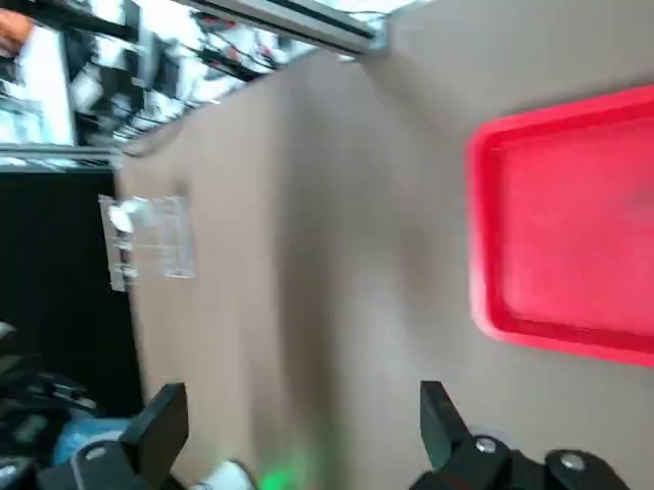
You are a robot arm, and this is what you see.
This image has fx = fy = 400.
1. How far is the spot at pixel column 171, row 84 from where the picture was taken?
Around 1050 millimeters.
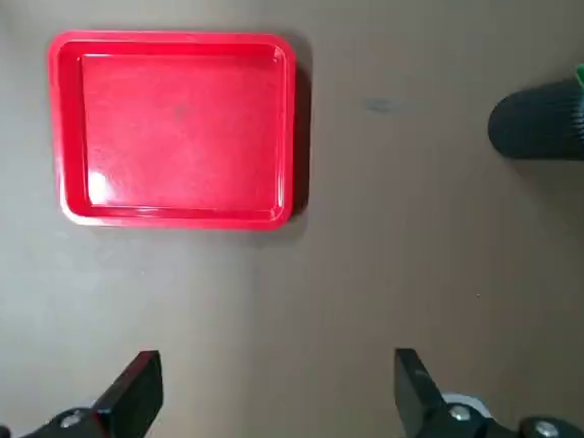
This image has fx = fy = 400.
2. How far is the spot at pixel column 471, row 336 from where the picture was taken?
Around 607 millimeters.
